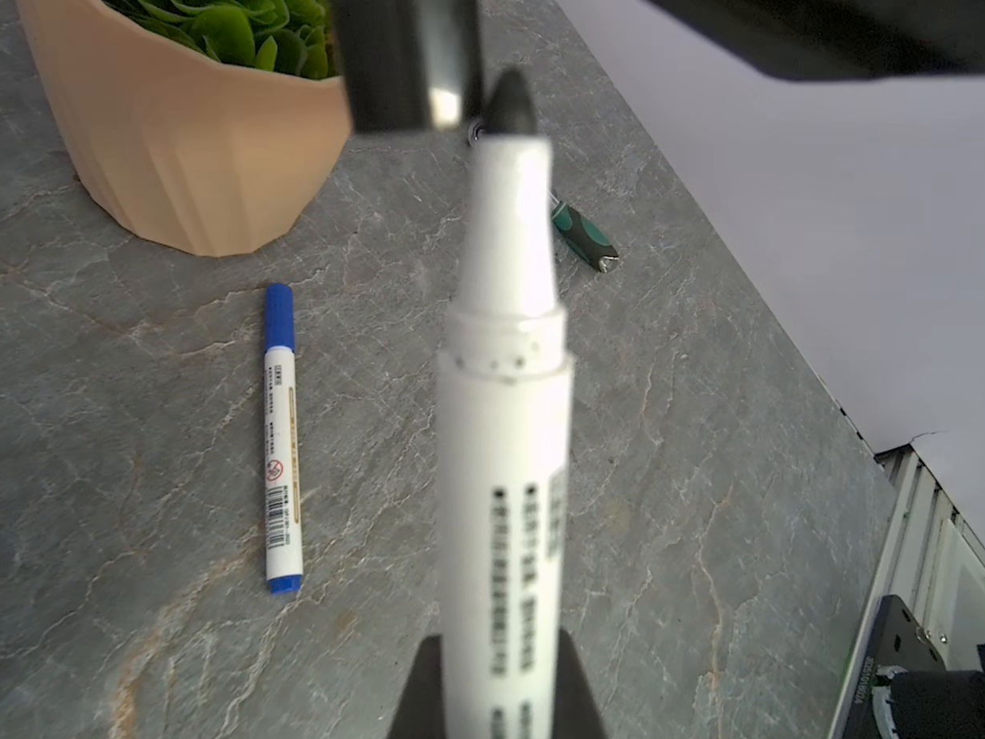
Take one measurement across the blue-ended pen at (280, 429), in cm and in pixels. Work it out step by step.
Real span ≈ 13.7 cm
Opposite edges: (277, 284), (285, 592)
Span in the image = √((285 − 277)² + (592 − 284)²) = 308 px
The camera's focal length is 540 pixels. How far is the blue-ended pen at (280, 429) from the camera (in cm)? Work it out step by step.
Depth = focal length × real span / span in the image = 540 × 13.7 / 308 = 24.0 cm
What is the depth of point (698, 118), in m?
0.59
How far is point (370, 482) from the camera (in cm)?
26.6
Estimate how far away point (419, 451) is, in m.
0.29
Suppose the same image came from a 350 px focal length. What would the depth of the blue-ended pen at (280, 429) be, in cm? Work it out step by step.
Depth = focal length × real span / span in the image = 350 × 13.7 / 308 = 15.6 cm
